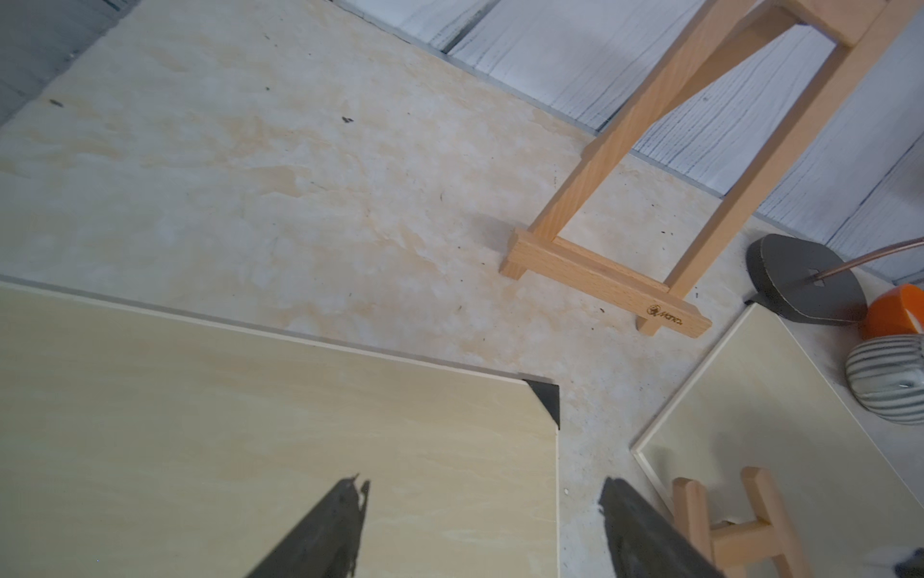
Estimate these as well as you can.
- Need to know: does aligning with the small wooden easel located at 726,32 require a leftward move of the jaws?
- no
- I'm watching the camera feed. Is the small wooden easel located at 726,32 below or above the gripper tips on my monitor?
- In the photo, the small wooden easel located at 726,32 is above the gripper tips.
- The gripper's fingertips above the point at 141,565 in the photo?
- Yes.
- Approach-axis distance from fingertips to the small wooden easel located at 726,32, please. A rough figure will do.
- 17 cm ahead.
